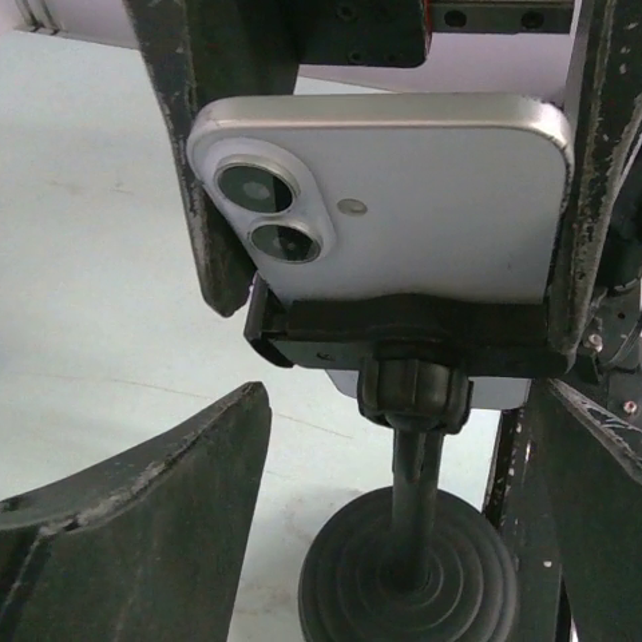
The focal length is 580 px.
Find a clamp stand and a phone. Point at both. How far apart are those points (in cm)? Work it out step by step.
Clamp stand: pixel (405, 601), depth ≈ 27.1 cm
Phone: pixel (385, 193), depth ≈ 10.8 cm
Gap across the image ≈ 15.6 cm
Depth gap = 27.1 − 10.8 = 16.3 cm
Straight-line distance = √(gap across the image² + depth gap²) = √(15.6² + 16.3²) = 22.6 cm
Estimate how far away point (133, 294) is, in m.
0.471
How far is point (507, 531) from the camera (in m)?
0.357
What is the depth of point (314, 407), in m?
0.411
